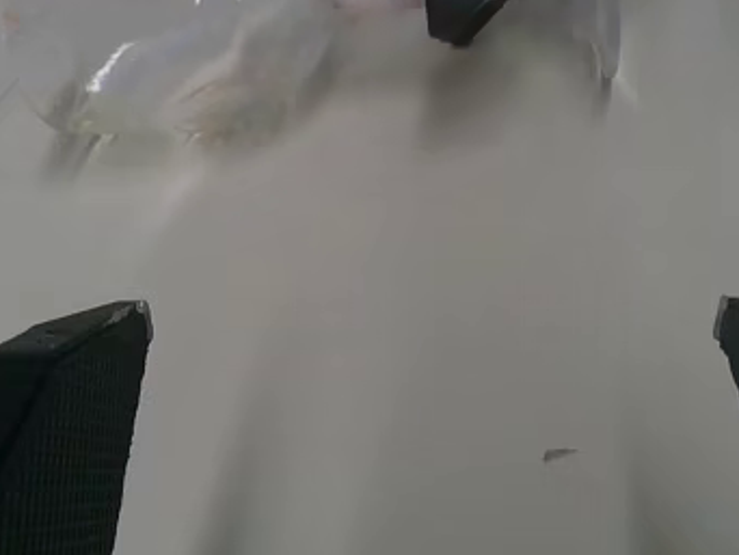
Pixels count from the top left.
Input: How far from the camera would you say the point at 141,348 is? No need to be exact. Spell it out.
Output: One hundred two millimetres.
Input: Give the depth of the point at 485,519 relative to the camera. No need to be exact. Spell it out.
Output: One hundred sixty-six millimetres.
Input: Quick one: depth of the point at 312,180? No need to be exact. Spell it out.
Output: Two hundred fifty-seven millimetres.
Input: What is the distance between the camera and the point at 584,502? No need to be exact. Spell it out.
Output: One hundred sixty-four millimetres.
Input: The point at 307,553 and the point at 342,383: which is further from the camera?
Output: The point at 342,383.
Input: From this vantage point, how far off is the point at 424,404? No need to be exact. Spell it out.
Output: One hundred eighty-eight millimetres.
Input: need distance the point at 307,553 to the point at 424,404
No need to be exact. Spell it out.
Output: Forty millimetres.
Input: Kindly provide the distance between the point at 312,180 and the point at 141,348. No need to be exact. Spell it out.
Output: One hundred fifty-nine millimetres.
